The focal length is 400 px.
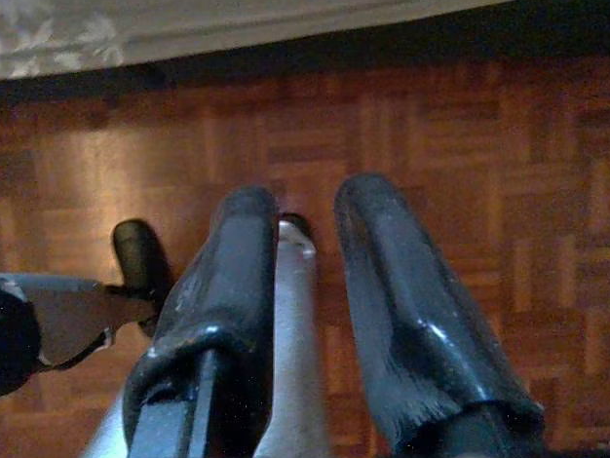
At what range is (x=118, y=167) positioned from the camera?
2.142 feet

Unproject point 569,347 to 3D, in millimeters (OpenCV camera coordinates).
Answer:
(474, 212, 705)

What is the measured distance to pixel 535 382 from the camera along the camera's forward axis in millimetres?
714

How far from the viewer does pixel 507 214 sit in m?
0.671

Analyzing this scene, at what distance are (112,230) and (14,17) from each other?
1.210 ft

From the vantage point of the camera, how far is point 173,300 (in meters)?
0.063

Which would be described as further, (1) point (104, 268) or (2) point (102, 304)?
(1) point (104, 268)

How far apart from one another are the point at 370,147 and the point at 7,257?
2.156 ft

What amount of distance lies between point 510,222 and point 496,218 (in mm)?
25

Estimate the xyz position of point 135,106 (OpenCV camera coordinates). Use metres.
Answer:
(-0.278, -0.201, 0.638)

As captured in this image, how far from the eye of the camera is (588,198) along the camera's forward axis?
2.189ft

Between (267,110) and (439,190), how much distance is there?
0.318 metres

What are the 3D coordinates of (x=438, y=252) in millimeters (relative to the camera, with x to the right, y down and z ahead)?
(24, 4, 71)

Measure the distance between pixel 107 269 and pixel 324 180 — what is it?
0.404 meters

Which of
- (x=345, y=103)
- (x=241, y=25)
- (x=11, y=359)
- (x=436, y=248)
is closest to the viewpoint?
(x=436, y=248)

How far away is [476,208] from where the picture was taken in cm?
66.8

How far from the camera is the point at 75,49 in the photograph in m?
0.420

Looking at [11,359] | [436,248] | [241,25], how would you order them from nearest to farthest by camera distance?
[436,248]
[11,359]
[241,25]

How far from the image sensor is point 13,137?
0.653m

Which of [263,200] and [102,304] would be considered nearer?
[263,200]

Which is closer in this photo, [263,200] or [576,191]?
[263,200]

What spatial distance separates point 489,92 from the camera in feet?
2.088

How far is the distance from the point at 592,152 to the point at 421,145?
0.947 ft
